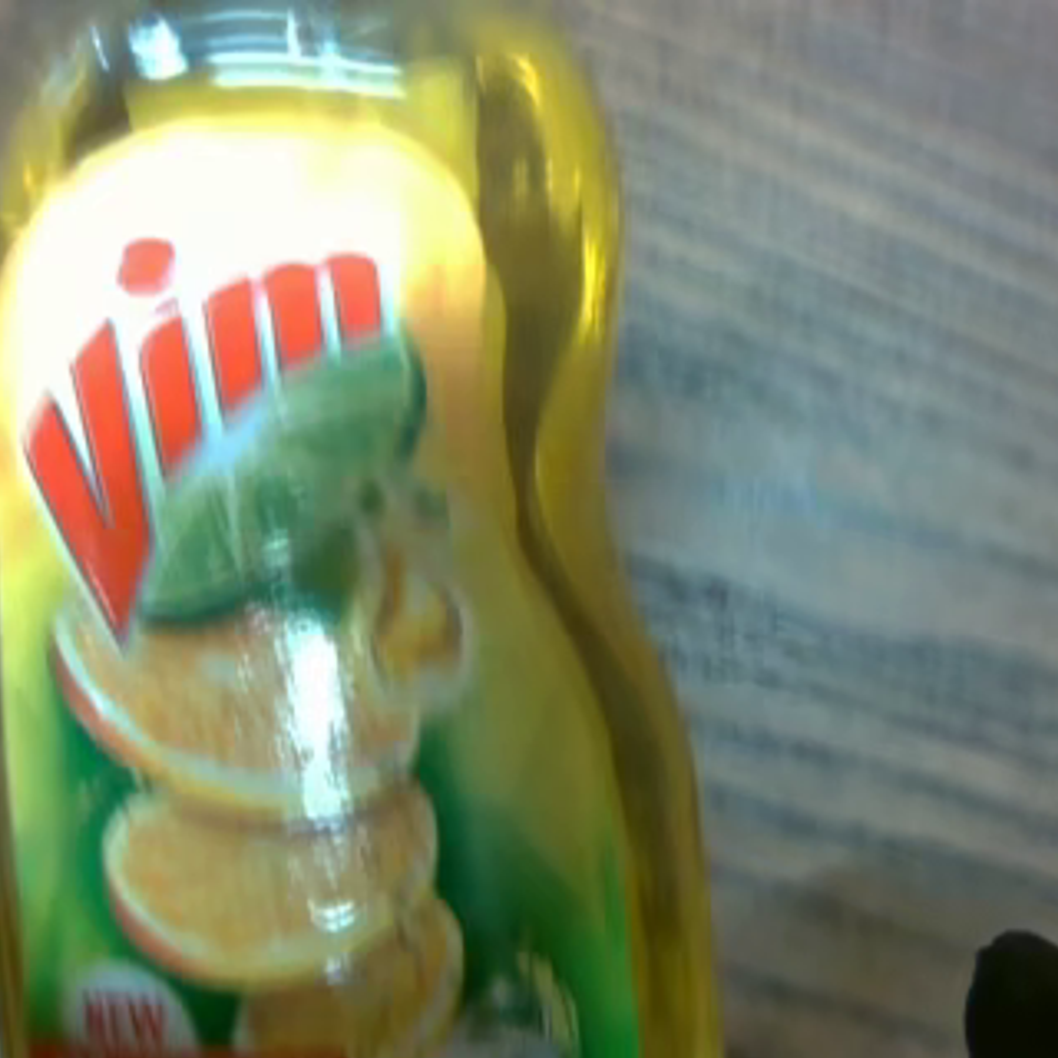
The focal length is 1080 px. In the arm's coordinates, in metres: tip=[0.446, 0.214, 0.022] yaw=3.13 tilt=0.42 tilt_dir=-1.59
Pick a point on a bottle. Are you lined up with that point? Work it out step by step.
Bottle: at (335, 798)
Where the gripper would land: (487, 984)
Gap right in the image ≈ -0.010 m
Gap up in the image ≈ 0.020 m
Image right, in the arm's axes = (cos(yaw), sin(yaw)) = (cos(3.13), sin(3.13)) = (-1.000, 0.012)
Image up, in the arm's axes = (-sin(yaw), cos(yaw)) = (-0.012, -1.000)
Move = gap right × image right + gap up × image up = -0.010 × (-1.000, 0.012) + 0.020 × (-0.012, -1.000) = (0.010, -0.020) m
Goal = tip + move = (0.446, 0.214) + (0.010, -0.020) = (0.456, 0.194) m
Length of the move = √(0.010² + (-0.020)²) = 0.022 m
Lined up (within 0.02 m)? 0.022 ≥ 0.02, so no
